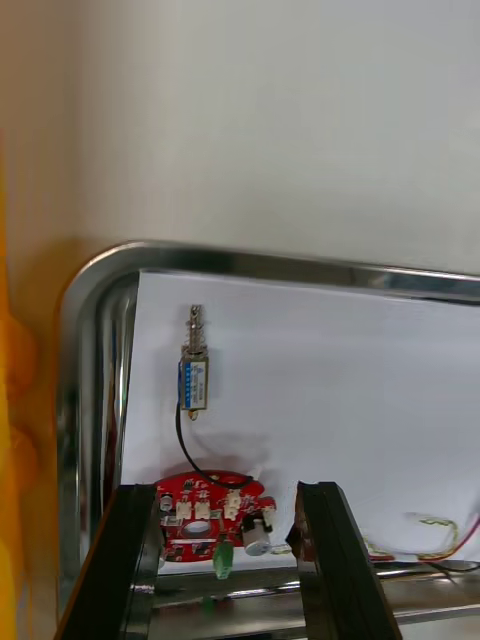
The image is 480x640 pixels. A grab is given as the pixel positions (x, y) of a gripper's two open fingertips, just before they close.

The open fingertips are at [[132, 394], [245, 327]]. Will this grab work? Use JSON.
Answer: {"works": true}

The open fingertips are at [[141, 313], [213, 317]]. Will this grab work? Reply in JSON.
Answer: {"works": false, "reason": "slips"}

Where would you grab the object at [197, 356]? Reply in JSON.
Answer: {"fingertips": [[157, 355], [227, 356]]}

